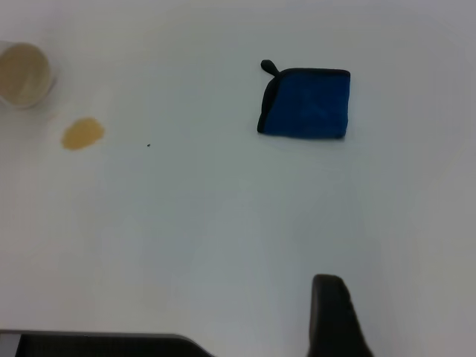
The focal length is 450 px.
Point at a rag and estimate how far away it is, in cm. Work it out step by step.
Pixel: (306, 104)
Edge pixels: (263, 97), (347, 105)
Span in pixels = √((347 − 263)² + (105 − 97)²) = 84 px
Real span ≈ 11.2 cm
Distance from the camera = focal length × real span / span in pixels = 450 × 11.2 / 84 = 60.0 cm
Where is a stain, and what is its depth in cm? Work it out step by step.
Pixel: (82, 134)
Edge pixels: (65, 147), (98, 122)
Span in pixels = √((98 − 65)² + (147 − 122)²) = 41 px
Real span ≈ 5.7 cm
Distance from the camera = focal length × real span / span in pixels = 450 × 5.7 / 41 = 62.6 cm
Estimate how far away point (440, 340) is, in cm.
44.7
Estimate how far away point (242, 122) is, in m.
0.609
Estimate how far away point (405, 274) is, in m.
0.484
